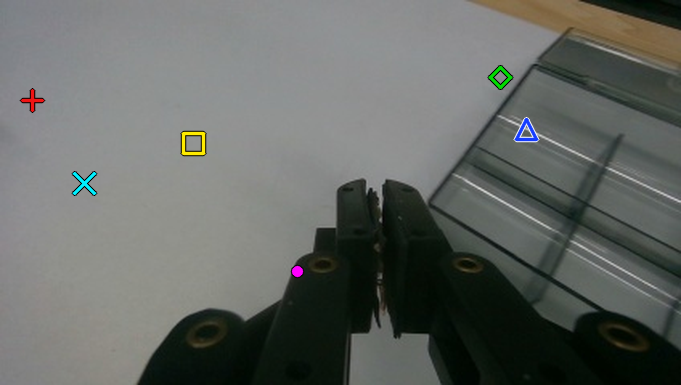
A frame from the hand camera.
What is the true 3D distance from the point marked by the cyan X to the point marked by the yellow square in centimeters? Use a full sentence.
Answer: The point marked by the cyan X and the point marked by the yellow square sit about 7.2 centimeters from each other.
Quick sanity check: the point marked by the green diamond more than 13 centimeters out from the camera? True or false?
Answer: true
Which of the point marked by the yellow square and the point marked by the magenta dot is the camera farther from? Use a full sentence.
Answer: As for the point marked by the yellow square and the point marked by the magenta dot, the farther away is the point marked by the yellow square.
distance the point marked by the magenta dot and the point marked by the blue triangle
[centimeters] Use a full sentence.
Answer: The actual distance between the point marked by the magenta dot and the point marked by the blue triangle is close to 22.1 centimeters.
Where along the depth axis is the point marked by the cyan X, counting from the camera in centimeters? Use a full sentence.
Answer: The distance from the camera to the point marked by the cyan X is 22.4 centimeters.
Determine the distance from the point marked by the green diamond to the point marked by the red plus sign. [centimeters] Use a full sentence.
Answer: The distance from the point marked by the green diamond to the point marked by the red plus sign is 35.8 centimeters.
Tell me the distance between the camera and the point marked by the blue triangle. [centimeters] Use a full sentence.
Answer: The distance between the camera and the point marked by the blue triangle comes out to 23.5 centimeters.
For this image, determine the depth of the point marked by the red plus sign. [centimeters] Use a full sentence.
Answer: The photo places the point marked by the red plus sign at a depth of 26.6 centimeters.
